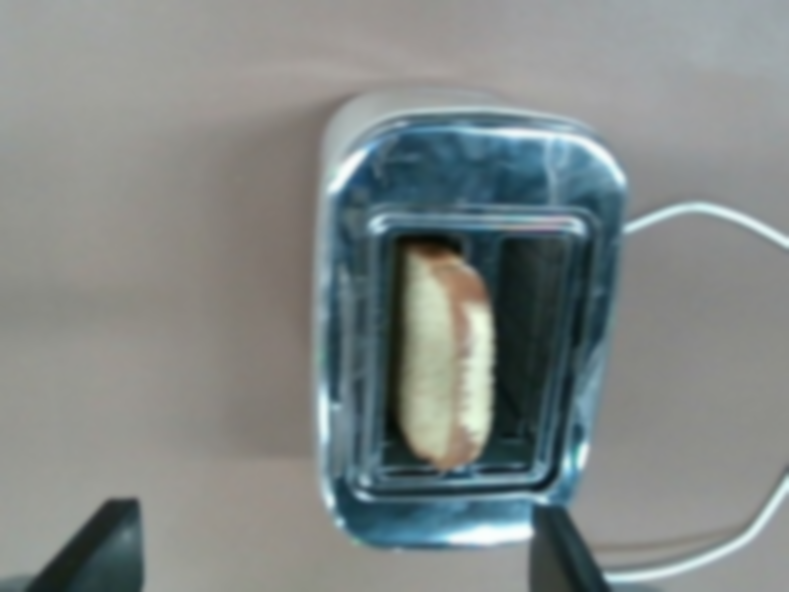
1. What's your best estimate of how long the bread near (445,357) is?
11.0 centimetres
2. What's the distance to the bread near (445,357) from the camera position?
30.5 centimetres
